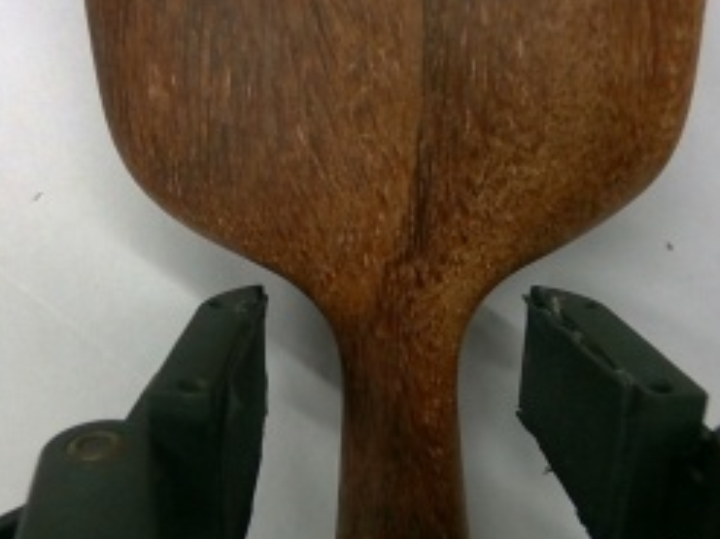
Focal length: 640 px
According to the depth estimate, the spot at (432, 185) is 6.9 centimeters from the camera.
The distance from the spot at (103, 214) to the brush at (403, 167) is 7.2 centimeters.
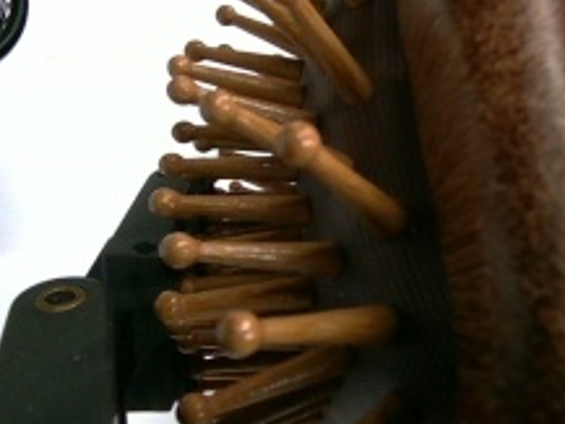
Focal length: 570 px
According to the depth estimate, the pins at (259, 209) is 9.3 centimeters from the camera.
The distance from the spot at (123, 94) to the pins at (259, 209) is 27.7 centimeters.
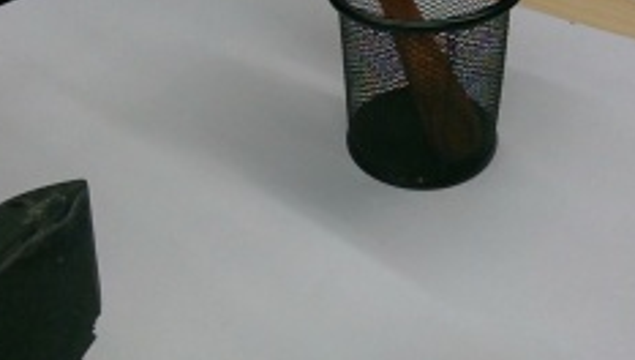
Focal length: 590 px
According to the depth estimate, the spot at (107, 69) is 41.7 centimeters from the camera.
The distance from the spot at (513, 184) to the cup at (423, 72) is 8.7 centimeters.
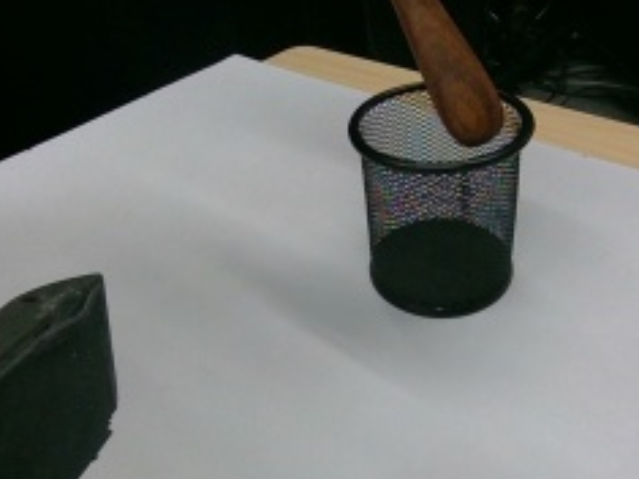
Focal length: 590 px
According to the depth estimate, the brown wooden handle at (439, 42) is 26.1 centimeters from the camera.
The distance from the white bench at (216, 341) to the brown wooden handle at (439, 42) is 19.2 centimeters.
